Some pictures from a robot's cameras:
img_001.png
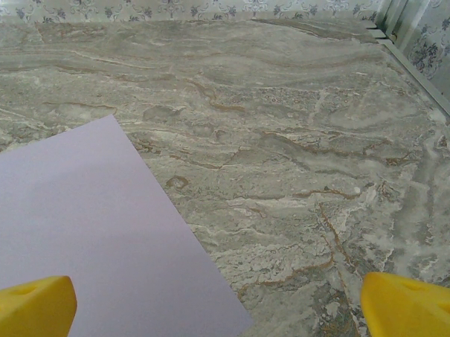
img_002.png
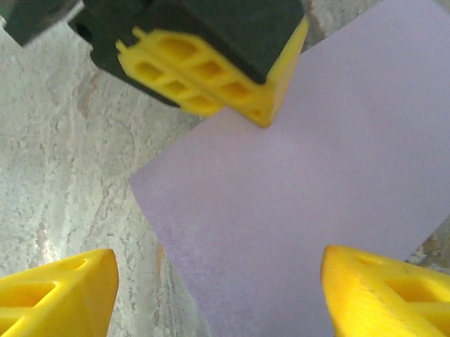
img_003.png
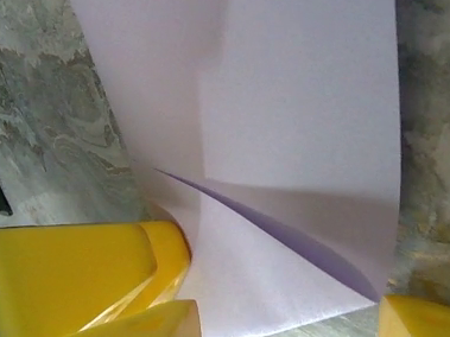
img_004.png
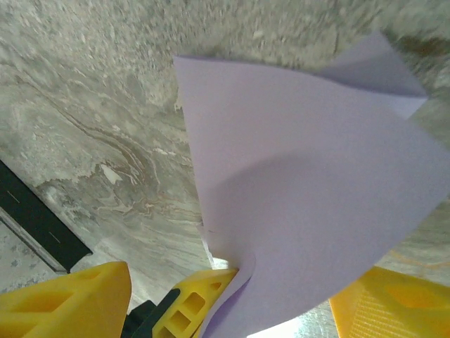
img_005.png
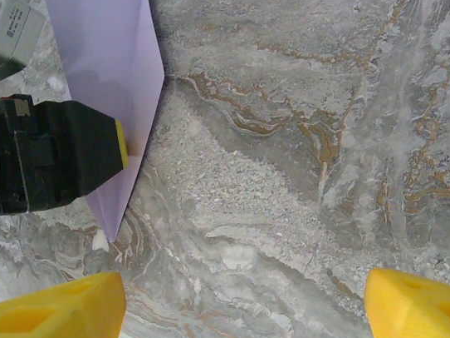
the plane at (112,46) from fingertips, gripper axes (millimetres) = 114 left, 43 up and 232 forward
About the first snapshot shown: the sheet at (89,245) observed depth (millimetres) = 170
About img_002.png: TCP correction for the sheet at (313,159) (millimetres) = 38 right and 11 up
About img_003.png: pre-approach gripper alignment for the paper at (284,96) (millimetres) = 1 left and 42 up
